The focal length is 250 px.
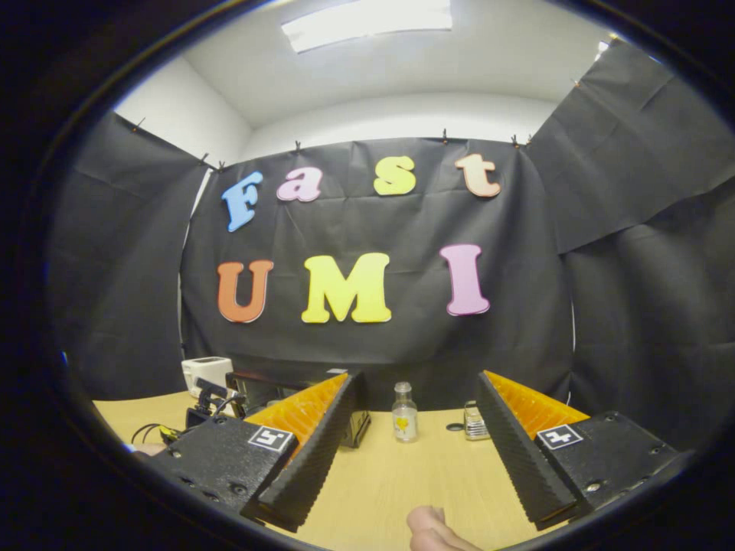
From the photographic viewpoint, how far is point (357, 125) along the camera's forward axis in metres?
1.36

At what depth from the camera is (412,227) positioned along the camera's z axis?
3.131 feet

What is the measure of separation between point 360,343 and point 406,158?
0.96 m

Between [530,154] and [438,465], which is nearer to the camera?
[438,465]

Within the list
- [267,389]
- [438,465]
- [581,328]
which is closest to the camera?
[438,465]

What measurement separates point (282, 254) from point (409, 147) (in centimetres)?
83.7

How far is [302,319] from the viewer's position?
0.93 m

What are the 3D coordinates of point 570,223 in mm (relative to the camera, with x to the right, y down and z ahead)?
(788, -247, 704)

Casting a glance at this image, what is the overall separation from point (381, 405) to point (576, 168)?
1.32m

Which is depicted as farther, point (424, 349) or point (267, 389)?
point (424, 349)

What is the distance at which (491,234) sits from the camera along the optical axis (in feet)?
2.83

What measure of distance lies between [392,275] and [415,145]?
771 millimetres

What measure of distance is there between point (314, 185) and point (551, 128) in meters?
1.19

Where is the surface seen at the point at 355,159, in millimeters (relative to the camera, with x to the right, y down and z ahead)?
(-82, -646, 1087)

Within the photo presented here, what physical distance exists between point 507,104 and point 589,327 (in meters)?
2.06

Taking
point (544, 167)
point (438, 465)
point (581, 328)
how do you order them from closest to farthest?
point (438, 465)
point (581, 328)
point (544, 167)

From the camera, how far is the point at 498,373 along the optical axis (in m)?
0.75

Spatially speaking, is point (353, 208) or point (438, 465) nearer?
point (438, 465)

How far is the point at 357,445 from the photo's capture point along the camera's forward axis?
475 mm

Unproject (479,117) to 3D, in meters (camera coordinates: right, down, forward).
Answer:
(0.721, -1.298, 1.258)

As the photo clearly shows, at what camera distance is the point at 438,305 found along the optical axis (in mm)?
853

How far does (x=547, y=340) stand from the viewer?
732 millimetres

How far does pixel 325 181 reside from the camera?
1.08 meters
